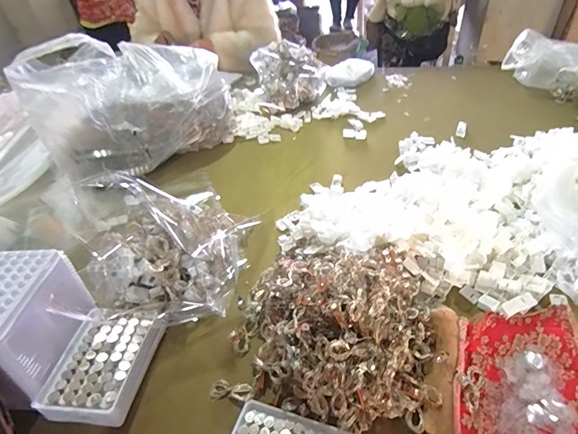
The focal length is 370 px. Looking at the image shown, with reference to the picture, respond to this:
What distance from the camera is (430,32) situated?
80.84 inches

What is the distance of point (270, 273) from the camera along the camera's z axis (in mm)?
553

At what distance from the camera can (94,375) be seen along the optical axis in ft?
1.46

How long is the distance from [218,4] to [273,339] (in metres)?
1.24

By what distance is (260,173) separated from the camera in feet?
2.66

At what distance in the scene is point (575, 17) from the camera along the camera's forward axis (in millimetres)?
2126

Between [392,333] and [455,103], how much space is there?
0.77 m

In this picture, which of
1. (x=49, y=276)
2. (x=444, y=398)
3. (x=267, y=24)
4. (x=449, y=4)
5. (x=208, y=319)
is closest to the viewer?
(x=444, y=398)

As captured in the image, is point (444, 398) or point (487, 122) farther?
point (487, 122)

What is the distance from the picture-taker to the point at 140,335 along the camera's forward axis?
1.575 feet

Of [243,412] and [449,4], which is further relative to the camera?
[449,4]

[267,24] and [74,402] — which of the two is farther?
[267,24]

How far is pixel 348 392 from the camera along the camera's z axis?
388 millimetres

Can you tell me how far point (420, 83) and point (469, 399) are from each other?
3.102 feet

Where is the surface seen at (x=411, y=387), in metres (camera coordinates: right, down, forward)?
(0.138, 0.191, 0.408)

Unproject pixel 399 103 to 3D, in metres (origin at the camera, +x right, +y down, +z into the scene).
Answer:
(0.308, -0.313, 1.008)

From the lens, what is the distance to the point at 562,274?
1.633 ft

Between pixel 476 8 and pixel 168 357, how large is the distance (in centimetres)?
266.6

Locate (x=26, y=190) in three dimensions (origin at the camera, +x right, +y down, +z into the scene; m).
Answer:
(-0.535, -0.055, 0.799)

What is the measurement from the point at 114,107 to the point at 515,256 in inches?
31.74

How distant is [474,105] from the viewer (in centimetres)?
94.7

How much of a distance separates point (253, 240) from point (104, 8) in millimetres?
2255

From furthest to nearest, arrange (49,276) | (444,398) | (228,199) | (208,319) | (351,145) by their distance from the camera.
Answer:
1. (351,145)
2. (228,199)
3. (208,319)
4. (49,276)
5. (444,398)
